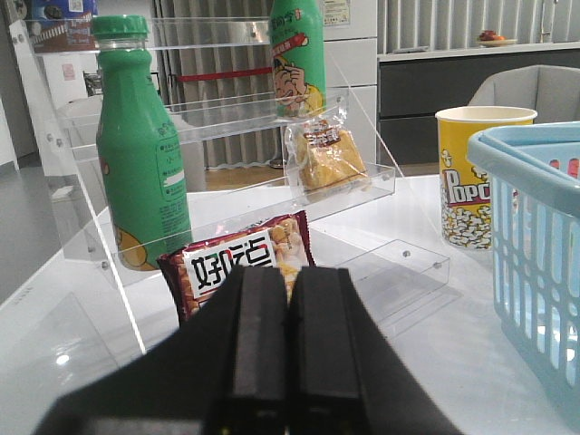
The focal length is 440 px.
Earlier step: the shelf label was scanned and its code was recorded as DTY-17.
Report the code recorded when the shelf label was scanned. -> DTY-17
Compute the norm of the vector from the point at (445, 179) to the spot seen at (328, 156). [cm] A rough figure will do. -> 19
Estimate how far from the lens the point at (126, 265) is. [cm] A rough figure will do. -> 38
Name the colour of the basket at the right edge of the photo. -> The basket is light blue.
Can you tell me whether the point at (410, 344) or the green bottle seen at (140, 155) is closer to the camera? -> green bottle seen at (140, 155)
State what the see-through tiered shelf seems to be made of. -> Clear plastic, probably acrylic.
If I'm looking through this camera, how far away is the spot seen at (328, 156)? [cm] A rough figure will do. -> 51
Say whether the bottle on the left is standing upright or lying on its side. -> The bottle on the left is standing upright.
